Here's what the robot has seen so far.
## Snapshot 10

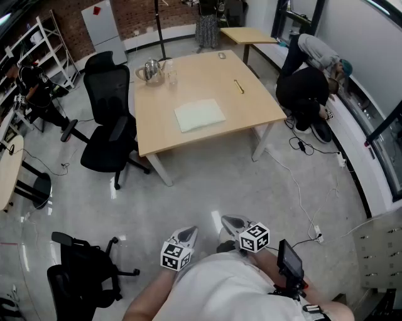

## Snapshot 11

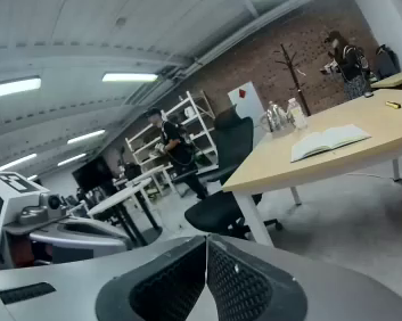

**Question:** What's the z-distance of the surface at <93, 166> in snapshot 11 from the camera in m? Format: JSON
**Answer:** {"answer_m": 4.15}

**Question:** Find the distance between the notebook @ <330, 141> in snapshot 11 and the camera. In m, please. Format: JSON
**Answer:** {"answer_m": 0.51}

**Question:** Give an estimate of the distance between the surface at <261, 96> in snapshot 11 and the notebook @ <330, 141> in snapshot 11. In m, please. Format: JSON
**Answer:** {"answer_m": 3.34}

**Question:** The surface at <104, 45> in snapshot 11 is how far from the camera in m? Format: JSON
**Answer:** {"answer_m": 2.21}

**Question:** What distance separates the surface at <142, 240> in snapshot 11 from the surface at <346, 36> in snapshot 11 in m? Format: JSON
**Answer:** {"answer_m": 4.99}

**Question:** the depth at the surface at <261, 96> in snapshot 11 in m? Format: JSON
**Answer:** {"answer_m": 3.46}

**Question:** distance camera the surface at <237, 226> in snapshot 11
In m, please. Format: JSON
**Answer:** {"answer_m": 1.34}

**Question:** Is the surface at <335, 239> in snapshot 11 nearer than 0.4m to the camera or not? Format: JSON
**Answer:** {"answer": false}

